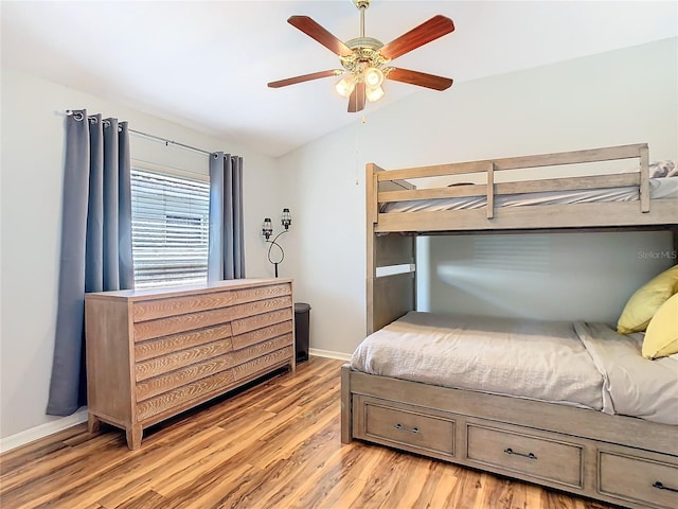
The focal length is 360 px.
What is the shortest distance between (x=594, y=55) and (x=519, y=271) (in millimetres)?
1777

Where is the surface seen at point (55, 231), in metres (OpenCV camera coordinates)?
(-1.83, -0.15, 2.33)

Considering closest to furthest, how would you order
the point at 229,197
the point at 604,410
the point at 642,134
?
the point at 604,410
the point at 642,134
the point at 229,197

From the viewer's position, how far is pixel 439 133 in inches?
134

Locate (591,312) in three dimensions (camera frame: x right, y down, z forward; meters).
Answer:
(2.00, 0.46, 2.86)

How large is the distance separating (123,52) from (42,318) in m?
1.72

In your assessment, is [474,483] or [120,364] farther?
[120,364]

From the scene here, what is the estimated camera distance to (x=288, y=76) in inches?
108

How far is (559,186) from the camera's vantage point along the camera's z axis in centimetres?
199

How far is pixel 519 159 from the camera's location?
2094 millimetres

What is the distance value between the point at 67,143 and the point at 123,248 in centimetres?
77

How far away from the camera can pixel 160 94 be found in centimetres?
266

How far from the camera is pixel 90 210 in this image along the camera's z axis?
2453 mm

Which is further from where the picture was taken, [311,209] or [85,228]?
[311,209]

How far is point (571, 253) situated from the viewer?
2898mm

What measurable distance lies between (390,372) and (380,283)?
0.70 meters

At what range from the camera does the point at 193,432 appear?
7.73 ft

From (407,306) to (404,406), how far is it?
1.26 metres

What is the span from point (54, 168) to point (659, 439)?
3.57m

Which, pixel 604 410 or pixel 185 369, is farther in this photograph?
pixel 185 369

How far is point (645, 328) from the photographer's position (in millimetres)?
2213

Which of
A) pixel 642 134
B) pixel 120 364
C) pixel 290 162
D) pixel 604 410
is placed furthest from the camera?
pixel 290 162

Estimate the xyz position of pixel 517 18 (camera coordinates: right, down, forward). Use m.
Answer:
(1.16, -1.54, 2.36)
